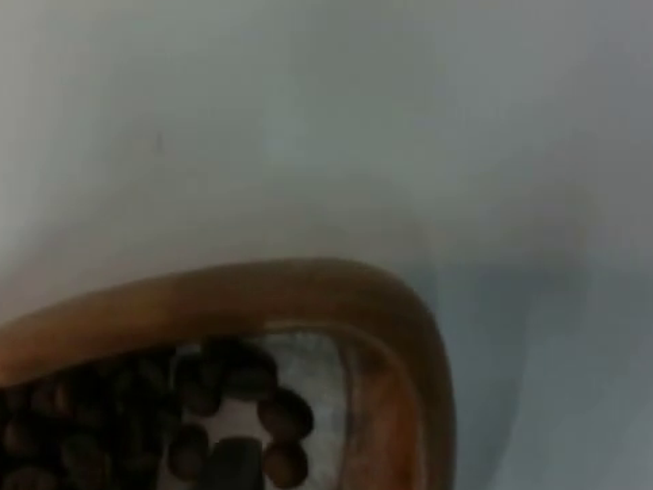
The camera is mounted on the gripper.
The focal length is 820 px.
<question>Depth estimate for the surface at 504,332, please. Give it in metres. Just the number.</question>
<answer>0.156</answer>
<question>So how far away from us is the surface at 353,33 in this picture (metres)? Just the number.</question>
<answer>0.146</answer>
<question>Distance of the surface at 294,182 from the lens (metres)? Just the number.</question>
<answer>0.150</answer>
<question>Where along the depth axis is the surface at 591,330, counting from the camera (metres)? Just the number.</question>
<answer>0.157</answer>
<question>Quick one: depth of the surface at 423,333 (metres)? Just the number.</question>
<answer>0.141</answer>
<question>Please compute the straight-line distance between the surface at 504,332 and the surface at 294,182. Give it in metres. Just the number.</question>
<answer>0.048</answer>
